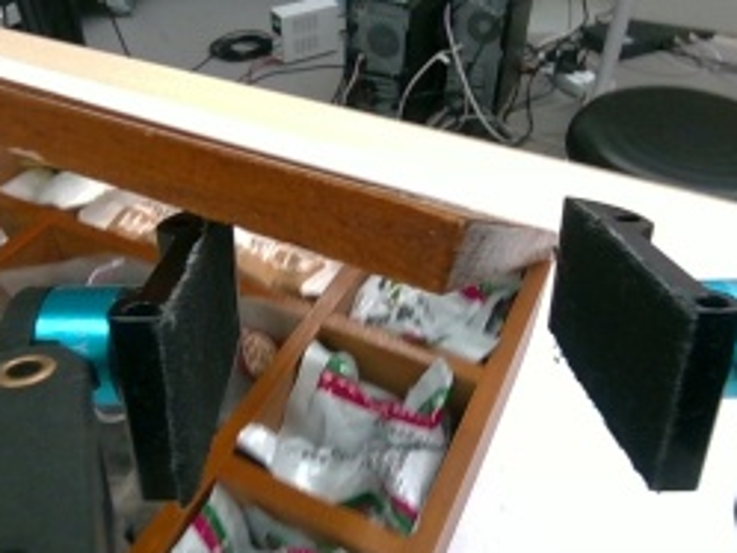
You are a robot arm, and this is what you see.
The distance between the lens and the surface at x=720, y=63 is 2023 mm.
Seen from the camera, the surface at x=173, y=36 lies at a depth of 2276 mm.
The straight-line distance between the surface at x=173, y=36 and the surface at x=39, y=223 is 2258 mm.
